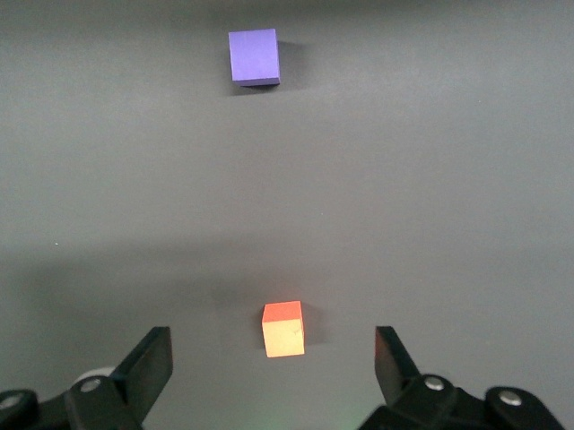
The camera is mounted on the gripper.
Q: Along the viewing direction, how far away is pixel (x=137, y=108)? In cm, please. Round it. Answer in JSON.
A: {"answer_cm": 52}
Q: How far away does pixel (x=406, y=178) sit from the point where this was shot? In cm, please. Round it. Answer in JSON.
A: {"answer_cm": 53}
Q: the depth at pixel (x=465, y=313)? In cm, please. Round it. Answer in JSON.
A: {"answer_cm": 58}
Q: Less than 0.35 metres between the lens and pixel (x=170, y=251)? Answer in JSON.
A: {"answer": false}
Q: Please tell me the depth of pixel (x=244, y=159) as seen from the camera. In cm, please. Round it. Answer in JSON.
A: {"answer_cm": 53}
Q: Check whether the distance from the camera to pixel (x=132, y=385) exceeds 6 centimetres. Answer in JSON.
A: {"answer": true}
